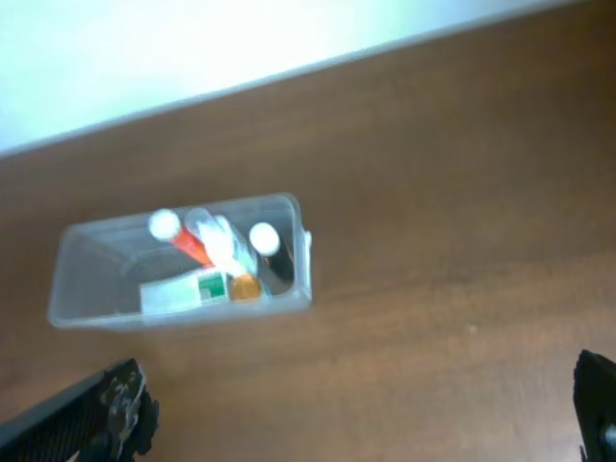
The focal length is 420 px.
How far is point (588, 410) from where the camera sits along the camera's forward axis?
0.08m

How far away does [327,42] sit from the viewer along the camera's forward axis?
0.69 meters

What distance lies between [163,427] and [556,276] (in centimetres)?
53.3

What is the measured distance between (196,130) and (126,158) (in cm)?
13.1

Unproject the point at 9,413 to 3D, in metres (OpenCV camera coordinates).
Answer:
(-0.407, 0.251, 0.604)

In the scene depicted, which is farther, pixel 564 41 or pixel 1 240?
pixel 1 240

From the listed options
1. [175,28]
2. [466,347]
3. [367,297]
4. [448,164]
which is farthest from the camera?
[175,28]

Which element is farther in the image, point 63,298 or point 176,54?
point 176,54

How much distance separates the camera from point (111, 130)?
771 mm

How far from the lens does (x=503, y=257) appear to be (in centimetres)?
52.0

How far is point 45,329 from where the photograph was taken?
64.3 cm

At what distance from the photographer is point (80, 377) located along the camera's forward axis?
600 millimetres

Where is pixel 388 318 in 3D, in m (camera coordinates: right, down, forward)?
(0.104, 0.113, 0.527)

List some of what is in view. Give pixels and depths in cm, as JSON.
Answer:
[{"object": "tub", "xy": [90, 277], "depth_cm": 59.6}]

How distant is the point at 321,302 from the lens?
1.828 feet

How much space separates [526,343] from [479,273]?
0.10 m

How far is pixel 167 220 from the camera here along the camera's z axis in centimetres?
49.2

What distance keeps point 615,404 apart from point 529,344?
0.47m
